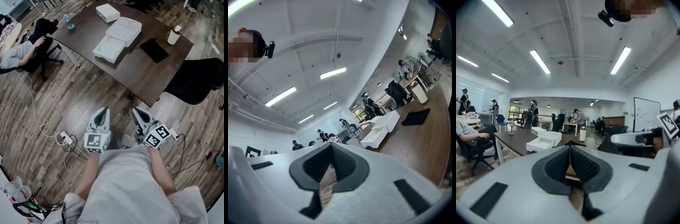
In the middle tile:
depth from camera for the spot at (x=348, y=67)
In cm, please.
344.1 centimetres

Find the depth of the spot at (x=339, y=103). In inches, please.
241.5 inches

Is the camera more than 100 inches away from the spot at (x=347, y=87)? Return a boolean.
true

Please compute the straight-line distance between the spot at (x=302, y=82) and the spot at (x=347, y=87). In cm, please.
312.0 centimetres

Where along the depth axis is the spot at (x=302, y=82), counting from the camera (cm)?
273.5 centimetres

